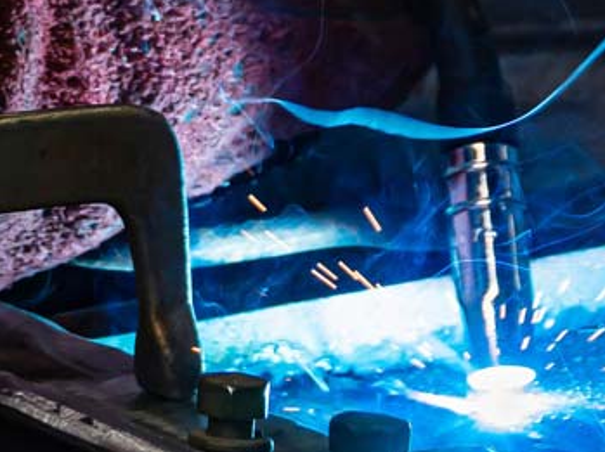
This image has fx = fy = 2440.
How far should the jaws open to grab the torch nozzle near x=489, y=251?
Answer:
roughly 25 millimeters
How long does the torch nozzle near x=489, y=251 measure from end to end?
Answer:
roughly 71 millimeters
